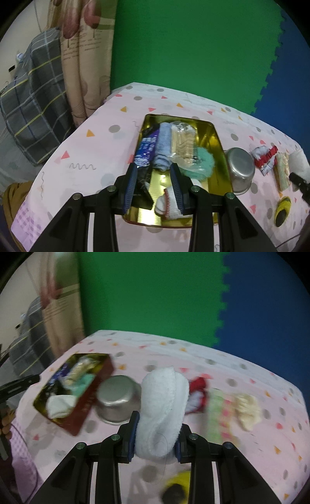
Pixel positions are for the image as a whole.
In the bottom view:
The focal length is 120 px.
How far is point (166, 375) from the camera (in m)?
0.099
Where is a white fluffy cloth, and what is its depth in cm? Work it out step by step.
Location: (165, 403)
Endpoints: (139, 412), (184, 417)
Span in pixels = √((184 - 139)² + (417 - 412)²) = 45 px
Physical span ≈ 3.7 cm
Depth = focal length × physical span / span in pixels = 120 × 3.7 / 45 = 9.9 cm
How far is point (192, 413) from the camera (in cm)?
24.0
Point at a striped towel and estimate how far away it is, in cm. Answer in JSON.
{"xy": [220, 414], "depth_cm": 20.0}
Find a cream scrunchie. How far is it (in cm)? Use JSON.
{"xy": [248, 409], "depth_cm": 20.4}
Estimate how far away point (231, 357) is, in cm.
38.4
